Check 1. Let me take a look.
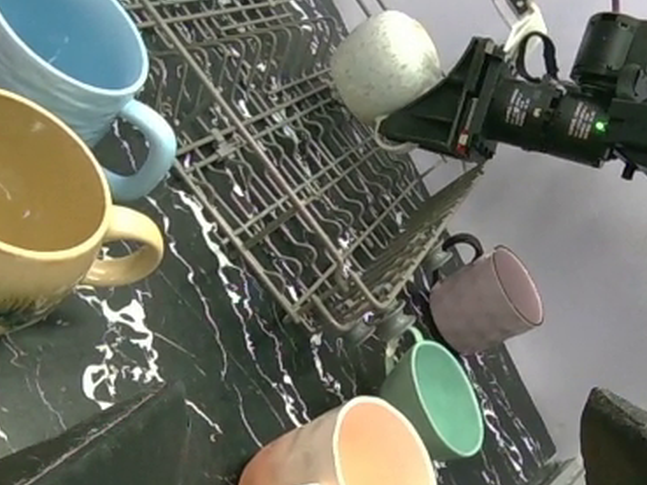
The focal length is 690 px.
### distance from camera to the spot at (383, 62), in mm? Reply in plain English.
The spot at (383, 62) sits about 648 mm away.

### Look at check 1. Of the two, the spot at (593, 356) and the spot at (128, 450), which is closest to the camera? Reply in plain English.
Pretty sure it's the spot at (128, 450).

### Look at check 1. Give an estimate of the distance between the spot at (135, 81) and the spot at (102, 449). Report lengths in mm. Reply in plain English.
Approximately 316 mm.

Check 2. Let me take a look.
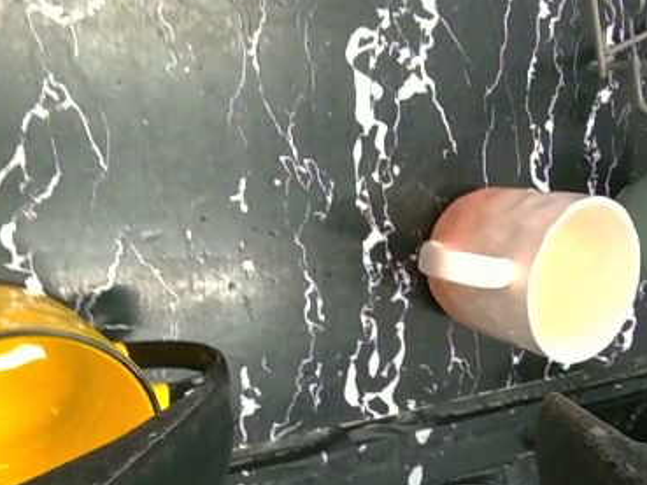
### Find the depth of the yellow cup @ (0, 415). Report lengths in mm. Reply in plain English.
Its depth is about 281 mm.

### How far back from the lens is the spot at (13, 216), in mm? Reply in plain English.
Depth: 287 mm.

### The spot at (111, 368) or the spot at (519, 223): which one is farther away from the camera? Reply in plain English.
The spot at (519, 223) lies farther out.

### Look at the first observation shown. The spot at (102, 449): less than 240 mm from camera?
yes

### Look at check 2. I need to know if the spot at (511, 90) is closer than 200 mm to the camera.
no

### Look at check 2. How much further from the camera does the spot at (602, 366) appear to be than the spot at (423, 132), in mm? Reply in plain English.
122 mm, approximately.

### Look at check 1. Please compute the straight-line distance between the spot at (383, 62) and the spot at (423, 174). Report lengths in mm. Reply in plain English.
Straight line: 193 mm.

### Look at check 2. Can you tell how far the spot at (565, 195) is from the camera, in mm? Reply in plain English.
I'd say 343 mm.

